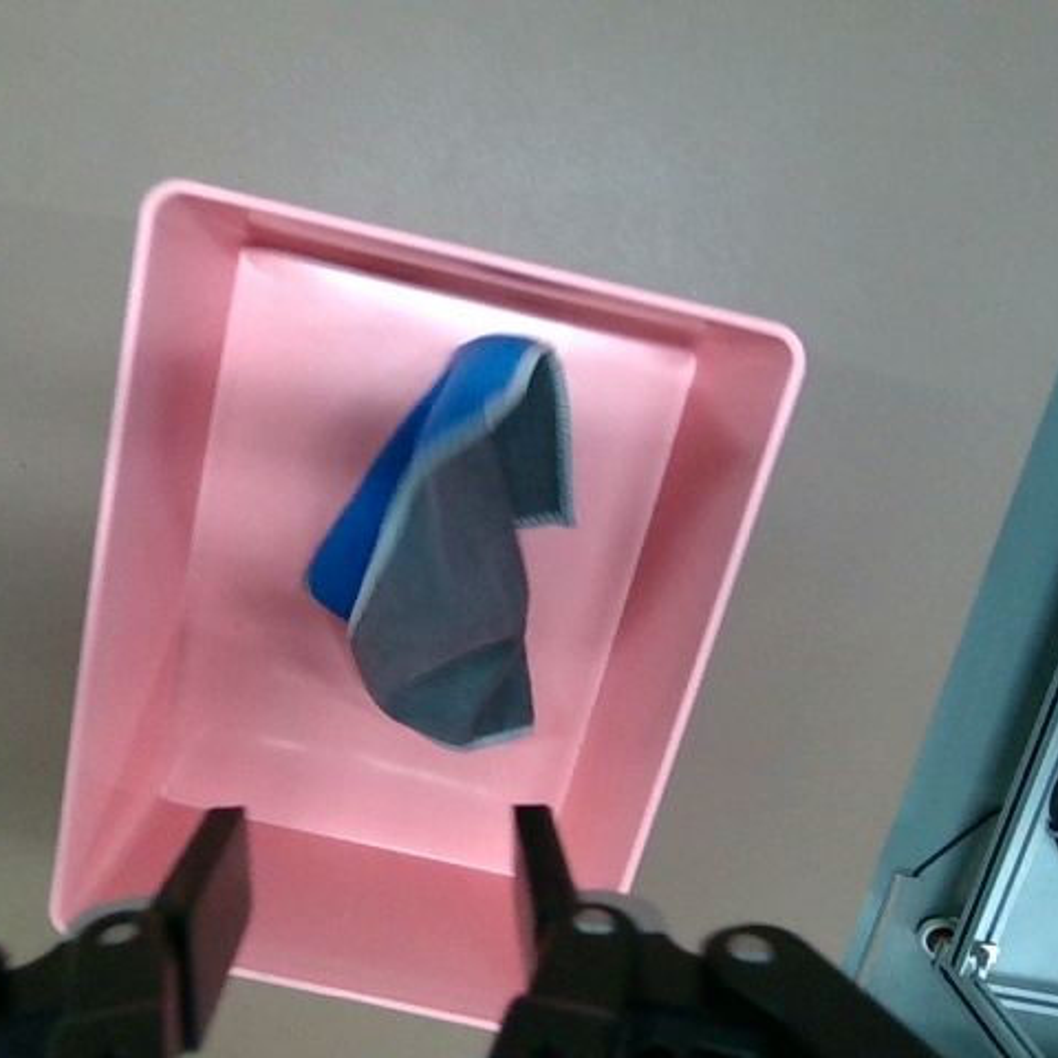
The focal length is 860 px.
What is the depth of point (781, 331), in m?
0.300
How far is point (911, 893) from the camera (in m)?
1.329
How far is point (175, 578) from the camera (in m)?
0.416
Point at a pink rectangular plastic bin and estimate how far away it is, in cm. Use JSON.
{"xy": [287, 336], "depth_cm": 40.0}
